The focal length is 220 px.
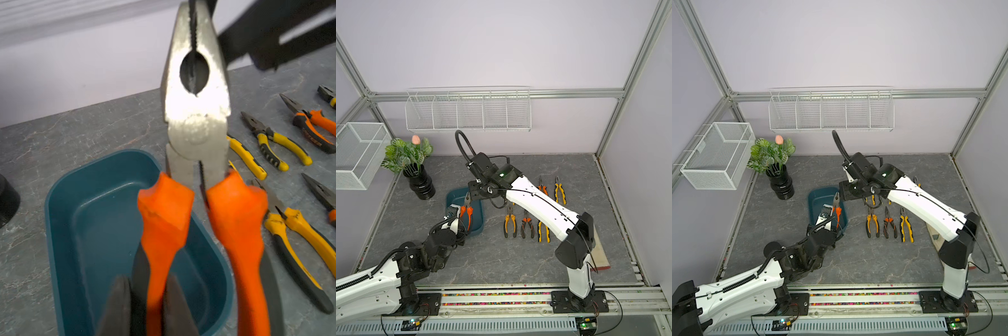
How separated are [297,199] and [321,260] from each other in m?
0.082

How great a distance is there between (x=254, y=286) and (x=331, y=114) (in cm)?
50.4

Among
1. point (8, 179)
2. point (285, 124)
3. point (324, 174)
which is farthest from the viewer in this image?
point (285, 124)

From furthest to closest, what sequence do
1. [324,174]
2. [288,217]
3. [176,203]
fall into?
1. [324,174]
2. [288,217]
3. [176,203]

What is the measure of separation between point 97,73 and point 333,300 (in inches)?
22.83

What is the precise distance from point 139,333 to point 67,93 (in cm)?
58.8

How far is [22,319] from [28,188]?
8.19 inches

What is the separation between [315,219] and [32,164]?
49.6cm

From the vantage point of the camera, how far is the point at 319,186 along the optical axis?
0.349 m

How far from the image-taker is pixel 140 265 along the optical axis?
0.249 feet

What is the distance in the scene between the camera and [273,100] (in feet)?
1.695

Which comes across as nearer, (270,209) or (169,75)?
(169,75)

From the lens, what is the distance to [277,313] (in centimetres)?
8.0

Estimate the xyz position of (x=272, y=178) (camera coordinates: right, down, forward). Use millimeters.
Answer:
(164, 16, 372)

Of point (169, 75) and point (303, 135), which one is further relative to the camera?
point (303, 135)

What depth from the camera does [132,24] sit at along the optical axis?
497mm

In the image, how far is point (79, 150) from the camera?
1.446ft

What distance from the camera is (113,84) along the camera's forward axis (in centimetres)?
56.4

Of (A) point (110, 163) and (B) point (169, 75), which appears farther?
(A) point (110, 163)

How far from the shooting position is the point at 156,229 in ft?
0.238

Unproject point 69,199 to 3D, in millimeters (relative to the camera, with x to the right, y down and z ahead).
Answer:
(-155, 46, 321)

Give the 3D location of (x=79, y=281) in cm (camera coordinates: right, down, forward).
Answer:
(-11.4, 13.6, 26.6)

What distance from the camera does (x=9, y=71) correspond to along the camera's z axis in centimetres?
47.0
